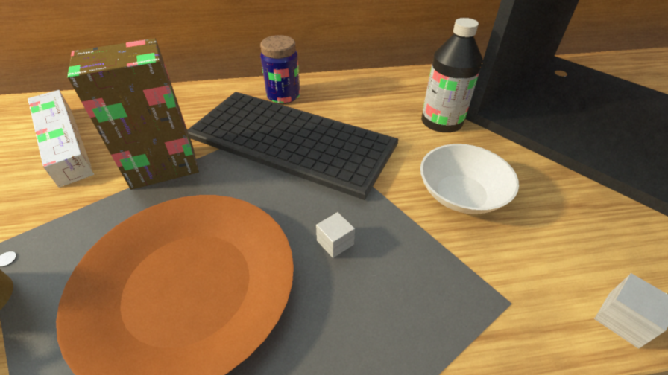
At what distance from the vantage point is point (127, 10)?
67.8 cm

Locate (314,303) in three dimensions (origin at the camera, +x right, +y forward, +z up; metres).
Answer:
(-0.021, 0.391, -0.121)

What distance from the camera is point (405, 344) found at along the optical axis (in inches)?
14.20

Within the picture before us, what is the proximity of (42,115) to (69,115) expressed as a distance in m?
0.034

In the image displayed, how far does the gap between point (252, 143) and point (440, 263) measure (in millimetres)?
309

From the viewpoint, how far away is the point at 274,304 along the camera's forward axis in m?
0.369

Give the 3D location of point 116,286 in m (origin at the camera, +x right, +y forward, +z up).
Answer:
(-0.230, 0.396, -0.105)

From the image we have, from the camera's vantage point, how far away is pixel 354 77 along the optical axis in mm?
717

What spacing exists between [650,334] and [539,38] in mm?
477

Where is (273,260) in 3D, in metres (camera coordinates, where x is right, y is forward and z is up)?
(-0.067, 0.410, -0.080)

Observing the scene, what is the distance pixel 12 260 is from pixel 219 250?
23.3 centimetres

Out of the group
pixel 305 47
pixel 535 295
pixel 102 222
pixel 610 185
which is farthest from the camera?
pixel 305 47

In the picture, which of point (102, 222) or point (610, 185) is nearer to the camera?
point (102, 222)

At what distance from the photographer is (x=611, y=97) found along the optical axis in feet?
2.092

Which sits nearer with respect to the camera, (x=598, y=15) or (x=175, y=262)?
(x=175, y=262)

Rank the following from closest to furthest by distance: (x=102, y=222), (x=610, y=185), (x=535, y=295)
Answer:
(x=535, y=295)
(x=102, y=222)
(x=610, y=185)

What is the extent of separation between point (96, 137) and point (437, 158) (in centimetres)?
52.1

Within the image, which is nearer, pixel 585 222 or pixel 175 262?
pixel 175 262

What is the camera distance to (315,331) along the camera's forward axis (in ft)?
1.213

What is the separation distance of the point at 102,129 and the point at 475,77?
0.490 metres

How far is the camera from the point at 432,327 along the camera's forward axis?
373 mm

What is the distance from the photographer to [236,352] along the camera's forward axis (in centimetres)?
33.7

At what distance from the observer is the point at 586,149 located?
1.771 feet
